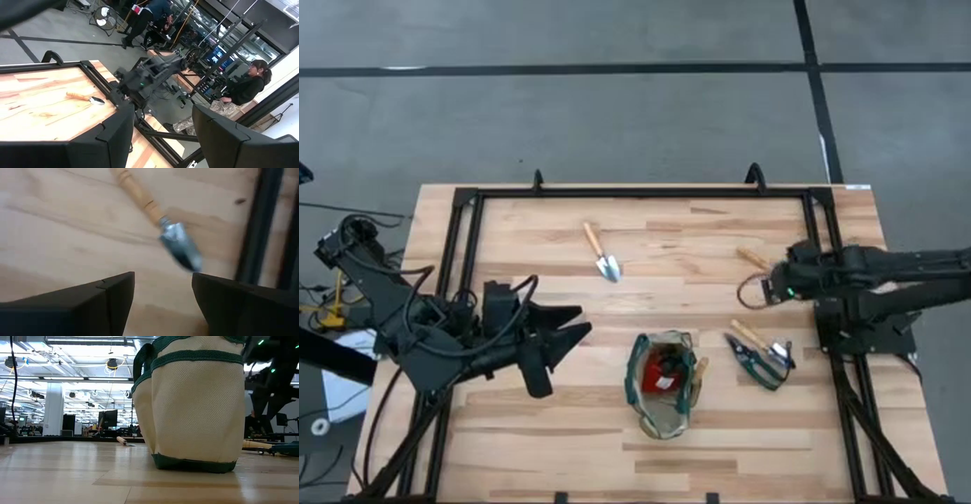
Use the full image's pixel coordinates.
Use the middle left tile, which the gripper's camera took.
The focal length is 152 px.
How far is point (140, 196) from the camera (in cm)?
20.9
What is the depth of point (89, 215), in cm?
20.9
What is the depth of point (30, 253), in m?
0.205
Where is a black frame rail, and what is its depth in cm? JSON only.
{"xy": [256, 224], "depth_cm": 19.7}
